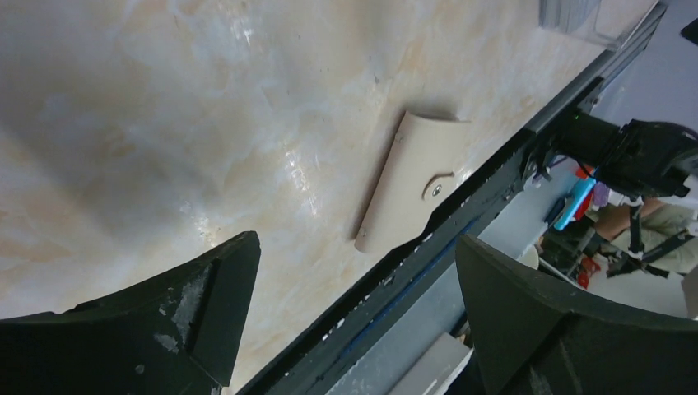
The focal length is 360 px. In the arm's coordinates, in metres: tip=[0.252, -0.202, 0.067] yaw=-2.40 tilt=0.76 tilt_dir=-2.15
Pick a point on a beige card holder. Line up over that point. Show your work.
Beige card holder: at (417, 181)
Going straight down, the gripper lands at: (279, 182)
Offset right in the picture ≈ 0.097 m
Offset up in the picture ≈ -0.040 m
Picture right, in the arm's axes = (cos(yaw), sin(yaw)) = (cos(-2.40), sin(-2.40)) = (-0.737, -0.675)
Picture up, in the arm's axes = (-sin(yaw), cos(yaw)) = (0.675, -0.737)
Move = offset right · picture right + offset up · picture up = 0.097 · (-0.737, -0.675) + (-0.040) · (0.675, -0.737) = (-0.098, -0.036) m
Target = tip + move = (0.252, -0.202) + (-0.098, -0.036) = (0.154, -0.238) m
Length of the move = √((-0.098)² + (-0.036)²) = 0.104 m
Lined up to begin with (within 0.02 m)? 0.104 ≥ 0.02, so no
